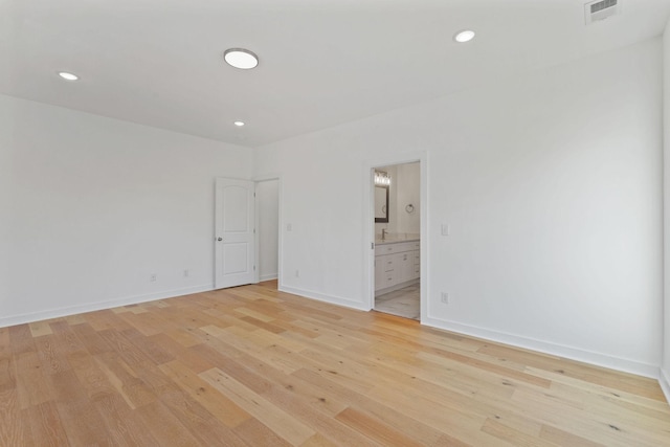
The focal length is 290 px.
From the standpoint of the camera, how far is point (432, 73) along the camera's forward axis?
281cm

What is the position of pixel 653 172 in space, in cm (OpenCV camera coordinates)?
(249, -40, 226)

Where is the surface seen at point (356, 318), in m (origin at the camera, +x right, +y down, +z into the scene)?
(0.27, 1.20, 3.65)

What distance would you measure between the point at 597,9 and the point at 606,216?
5.08 feet

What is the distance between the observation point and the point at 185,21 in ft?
6.81

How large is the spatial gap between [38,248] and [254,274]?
3093 millimetres

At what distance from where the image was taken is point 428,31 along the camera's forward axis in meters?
2.19

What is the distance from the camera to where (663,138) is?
2.21 metres

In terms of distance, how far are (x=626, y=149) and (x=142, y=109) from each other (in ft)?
16.8

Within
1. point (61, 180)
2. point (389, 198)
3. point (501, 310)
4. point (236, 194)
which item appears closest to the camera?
point (501, 310)

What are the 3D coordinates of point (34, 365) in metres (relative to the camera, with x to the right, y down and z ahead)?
(-2.52, 1.19, 2.42)

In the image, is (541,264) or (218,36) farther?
(541,264)

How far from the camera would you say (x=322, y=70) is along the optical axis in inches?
108

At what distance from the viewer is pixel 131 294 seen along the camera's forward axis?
4.25 m

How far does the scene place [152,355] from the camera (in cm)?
261

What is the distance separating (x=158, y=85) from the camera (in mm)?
3057

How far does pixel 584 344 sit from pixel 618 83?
7.31 feet

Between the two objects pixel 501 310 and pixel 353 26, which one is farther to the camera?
pixel 501 310

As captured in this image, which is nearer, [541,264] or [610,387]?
[610,387]

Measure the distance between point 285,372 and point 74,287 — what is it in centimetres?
337

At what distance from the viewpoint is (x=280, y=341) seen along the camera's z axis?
9.61ft

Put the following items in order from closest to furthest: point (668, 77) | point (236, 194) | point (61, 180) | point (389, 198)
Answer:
point (668, 77), point (61, 180), point (236, 194), point (389, 198)

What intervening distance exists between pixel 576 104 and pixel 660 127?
587mm
